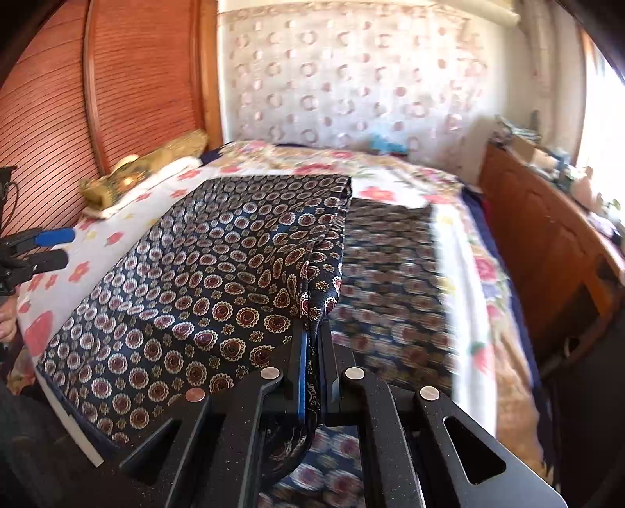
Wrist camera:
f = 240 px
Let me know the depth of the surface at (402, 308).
The camera is 6.3 inches from the surface at (402, 308).
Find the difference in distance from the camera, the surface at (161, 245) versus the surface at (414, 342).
by 2.5 inches
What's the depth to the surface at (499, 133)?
47.4 inches or so.
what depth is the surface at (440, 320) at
5.8 inches.
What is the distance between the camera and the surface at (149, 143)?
Somewhere near 33.3 inches.
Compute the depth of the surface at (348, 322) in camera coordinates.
About 6.1 inches from the camera.
